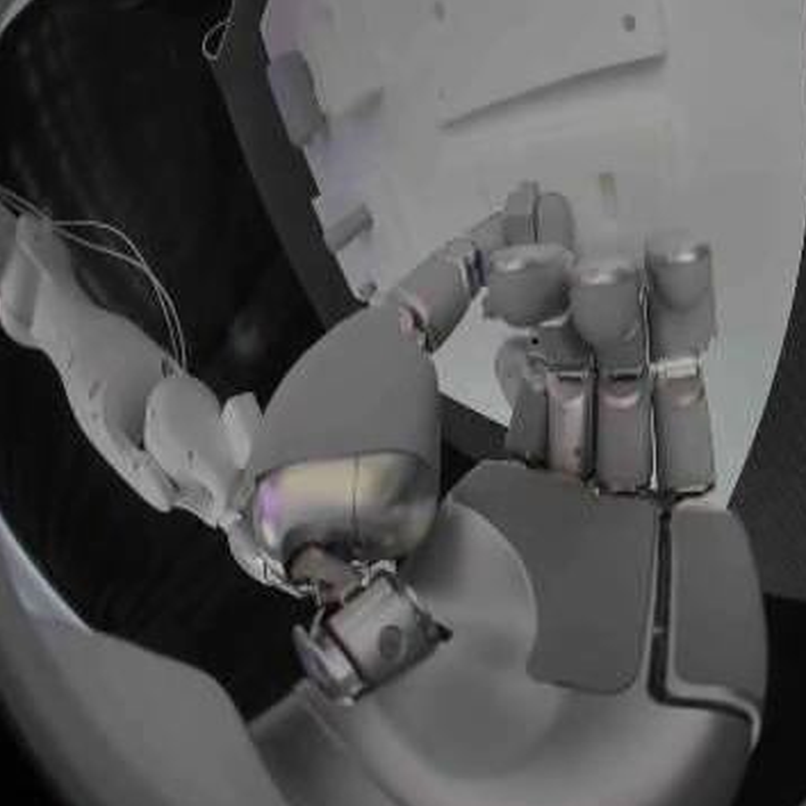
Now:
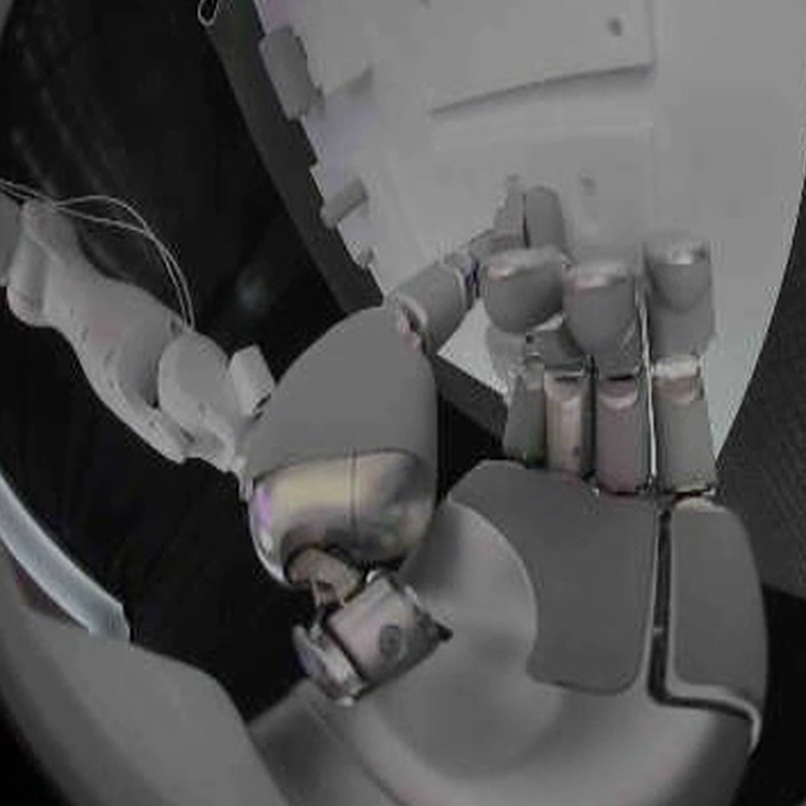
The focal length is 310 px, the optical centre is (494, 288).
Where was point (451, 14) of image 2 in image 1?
[466, 25]
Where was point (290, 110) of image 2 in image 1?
[294, 137]
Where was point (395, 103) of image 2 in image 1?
[404, 122]
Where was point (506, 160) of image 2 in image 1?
[520, 166]
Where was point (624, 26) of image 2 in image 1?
[637, 21]
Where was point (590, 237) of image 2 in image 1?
[604, 235]
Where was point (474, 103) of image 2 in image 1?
[487, 114]
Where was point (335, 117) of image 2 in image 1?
[341, 143]
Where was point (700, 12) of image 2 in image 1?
[702, 5]
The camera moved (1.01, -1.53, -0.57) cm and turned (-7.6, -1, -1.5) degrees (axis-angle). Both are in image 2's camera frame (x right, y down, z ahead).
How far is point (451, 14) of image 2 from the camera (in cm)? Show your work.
In image 1: (466, 25)
Lens distortion: too large to triangulate
Depth ≈ 10.8 cm
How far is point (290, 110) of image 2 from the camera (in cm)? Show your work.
In image 1: (294, 137)
Lens distortion: too large to triangulate
Depth ≈ 19.8 cm
